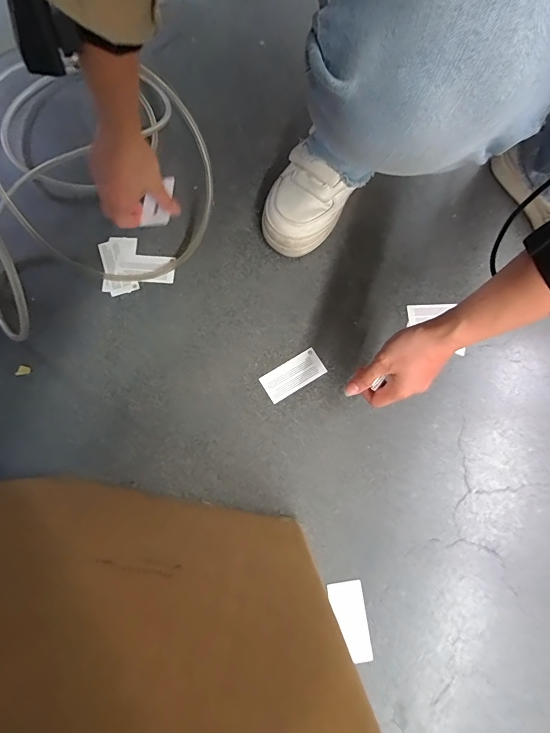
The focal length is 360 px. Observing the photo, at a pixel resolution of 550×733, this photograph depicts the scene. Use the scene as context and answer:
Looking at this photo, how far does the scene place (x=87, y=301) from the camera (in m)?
0.508

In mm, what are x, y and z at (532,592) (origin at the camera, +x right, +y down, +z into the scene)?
(305, 267, 429)

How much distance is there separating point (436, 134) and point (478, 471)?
1.352 feet

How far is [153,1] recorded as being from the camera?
0.296 meters

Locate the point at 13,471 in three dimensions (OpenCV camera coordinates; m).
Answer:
(-0.325, 0.131, 0.452)

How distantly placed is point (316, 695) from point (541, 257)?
1.033 feet

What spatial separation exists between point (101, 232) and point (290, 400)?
1.250 ft

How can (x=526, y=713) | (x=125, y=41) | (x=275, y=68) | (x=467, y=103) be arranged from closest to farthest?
(x=467, y=103) < (x=125, y=41) < (x=526, y=713) < (x=275, y=68)

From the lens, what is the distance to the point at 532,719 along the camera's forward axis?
0.399m

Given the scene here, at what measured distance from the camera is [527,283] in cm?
28.1

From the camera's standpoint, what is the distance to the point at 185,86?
0.610 metres

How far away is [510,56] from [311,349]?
353 millimetres

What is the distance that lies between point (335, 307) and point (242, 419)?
0.665ft

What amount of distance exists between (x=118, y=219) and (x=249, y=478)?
37.7cm

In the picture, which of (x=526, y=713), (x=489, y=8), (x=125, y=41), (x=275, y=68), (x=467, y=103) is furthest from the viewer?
(x=275, y=68)

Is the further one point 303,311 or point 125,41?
point 303,311

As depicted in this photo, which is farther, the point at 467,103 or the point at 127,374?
the point at 127,374

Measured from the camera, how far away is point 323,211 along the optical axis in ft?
1.583

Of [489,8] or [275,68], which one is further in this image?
[275,68]

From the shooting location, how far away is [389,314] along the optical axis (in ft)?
1.677

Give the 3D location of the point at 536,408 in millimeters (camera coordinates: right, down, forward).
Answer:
(351, 57, 489)

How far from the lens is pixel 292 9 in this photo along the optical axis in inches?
23.62

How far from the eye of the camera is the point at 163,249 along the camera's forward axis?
525 millimetres
